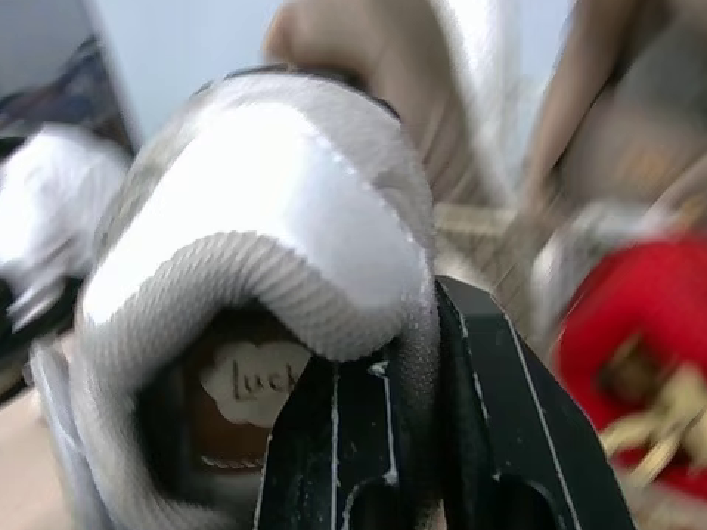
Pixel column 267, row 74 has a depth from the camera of 8 cm.
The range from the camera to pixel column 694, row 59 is 19 cm.
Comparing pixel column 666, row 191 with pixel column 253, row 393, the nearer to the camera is pixel column 253, row 393.
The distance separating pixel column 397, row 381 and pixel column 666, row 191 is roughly 16 cm.
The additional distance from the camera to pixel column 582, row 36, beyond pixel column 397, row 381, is 11 cm.
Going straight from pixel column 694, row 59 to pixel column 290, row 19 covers 16 cm.
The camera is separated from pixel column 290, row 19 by 25 cm.
